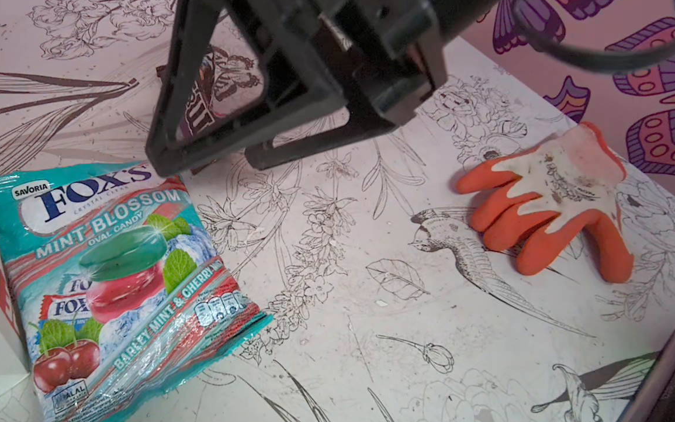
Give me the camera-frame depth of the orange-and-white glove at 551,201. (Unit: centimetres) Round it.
Approx. 42 cm
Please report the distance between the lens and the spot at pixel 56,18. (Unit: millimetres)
Approx. 361 mm
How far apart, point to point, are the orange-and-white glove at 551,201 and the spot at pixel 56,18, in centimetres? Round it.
Approx. 51 cm
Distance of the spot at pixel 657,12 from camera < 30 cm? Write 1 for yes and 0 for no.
0
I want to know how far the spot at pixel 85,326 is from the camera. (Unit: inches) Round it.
Approx. 7 in
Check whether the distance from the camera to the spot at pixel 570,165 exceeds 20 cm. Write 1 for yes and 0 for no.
1
